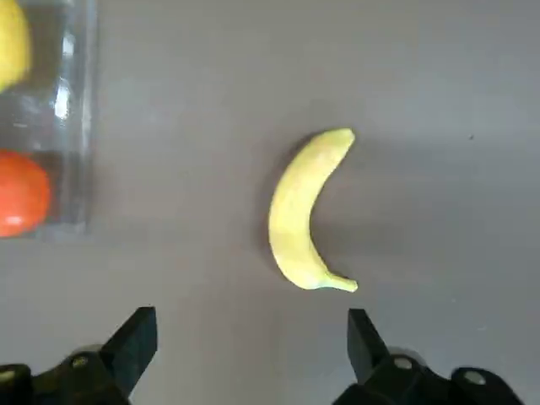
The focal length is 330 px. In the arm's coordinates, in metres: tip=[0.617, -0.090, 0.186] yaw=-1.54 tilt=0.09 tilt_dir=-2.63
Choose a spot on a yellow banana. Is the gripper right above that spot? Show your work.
Yellow banana: pixel (304, 216)
Going straight down, the gripper lands at: (259, 219)
Error right in the picture ~ 0.044 m
Error up in the picture ~ 0.008 m
Picture right, in the arm's axes = (cos(yaw), sin(yaw)) = (cos(-1.54), sin(-1.54)) = (0.031, -1.000)
Picture up, in the arm's axes = (-sin(yaw), cos(yaw)) = (1.000, 0.031)
Move = error right * picture right + error up * picture up = 0.044 * (0.031, -1.000) + 0.008 * (1.000, 0.031) = (0.009, -0.044) m
Goal = tip + move = (0.617, -0.090) + (0.009, -0.044) = (0.626, -0.134) m
Distance to move = sqrt(0.009**2 + (-0.044)**2) = 0.045 m
Lined up (within 0.02 m)? 0.045 >= 0.02, so no
